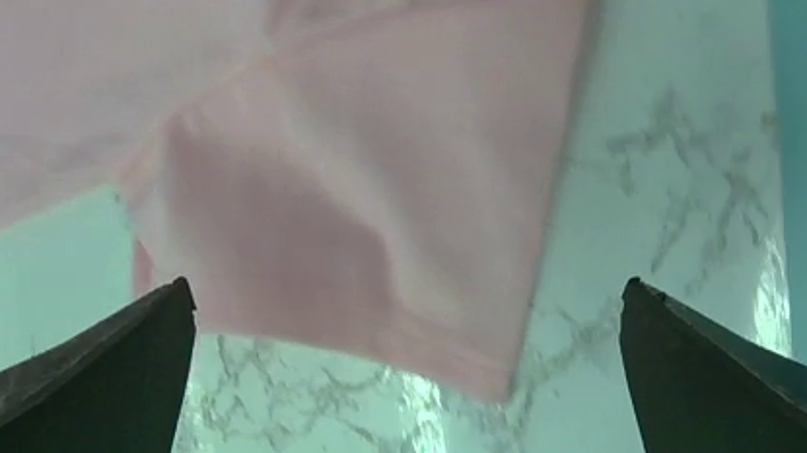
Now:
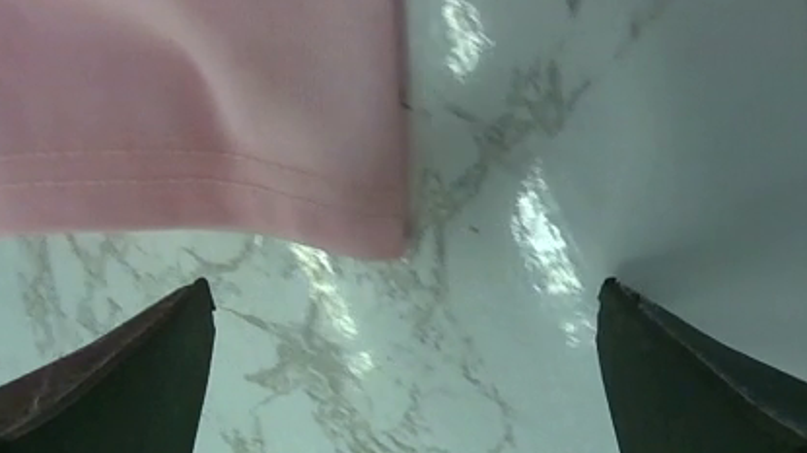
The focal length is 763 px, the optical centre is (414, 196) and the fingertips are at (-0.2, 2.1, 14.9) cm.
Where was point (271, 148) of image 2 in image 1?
[424, 310]
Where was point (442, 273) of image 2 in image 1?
[524, 420]
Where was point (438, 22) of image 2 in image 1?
[565, 258]
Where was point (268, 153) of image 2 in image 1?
[420, 313]
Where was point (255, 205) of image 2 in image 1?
[399, 345]
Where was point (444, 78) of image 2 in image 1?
[560, 293]
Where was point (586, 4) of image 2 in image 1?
[661, 269]
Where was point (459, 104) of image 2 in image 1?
[567, 310]
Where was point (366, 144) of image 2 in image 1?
[495, 322]
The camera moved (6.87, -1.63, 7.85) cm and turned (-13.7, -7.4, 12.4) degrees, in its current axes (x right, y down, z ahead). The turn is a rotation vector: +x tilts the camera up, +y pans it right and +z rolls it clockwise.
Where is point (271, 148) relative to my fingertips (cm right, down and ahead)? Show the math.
Same point in image 1: (424, 310)
Lens distortion: small
With the camera's turn undone = (424, 310) rotated by (13.7, 7.4, -12.4) degrees = (527, 112)
Disparity in x = 527 - 271 = 256 px
Pixels from centre = 527 - 414 = 113 px
Depth = (focal length * move right - pixels from centre * move ahead) / disparity = (763 * 6.87 - 113 * 7.85) / 256 = (5241.81 - 887.05) / 256 = 4354.76 / 256 = 17.0 cm
Right of the camera = (x - centre x) * depth / focal length = (271 - 414) * 17.0 / 763 = -3.2 cm
Down from the camera = (y - centre y) * depth / focal length = (148 - 196) * 17.0 / 763 = -1.1 cm
Offset = (right, down, depth) - fingertips = (-3.2, -1.1, 17.0) - (-0.2, 2.1, 14.9) = (-3.0, -3.2, 2.1) cm
Between the fingers? no
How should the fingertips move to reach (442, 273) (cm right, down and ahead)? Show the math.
Same point in image 1: (524, 420)
Lens distortion: small
With the camera's turn undone = (524, 420) rotated by (13.7, 7.4, -12.4) degrees = (647, 197)
Disparity in x = 647 - 442 = 205 px
Pixels from centre = 647 - 414 = 233 px
Depth = (focal length * move right - pixels from centre * move ahead) / disparity = (763 * 6.87 - 233 * 7.85) / 205 = (5241.81 - 1829.05) / 205 = 3412.76 / 205 = 16.6 cm
Right of the camera = (x - centre x) * depth / focal length = (442 - 414) * 16.6 / 763 = 0.6 cm
Down from the camera = (y - centre y) * depth / focal length = (273 - 196) * 16.6 / 763 = 1.7 cm
Offset = (right, down, depth) - fingertips = (0.6, 1.7, 16.6) - (-0.2, 2.1, 14.9) = (0.8, -0.4, 1.7) cm
Between the fingers? maybe
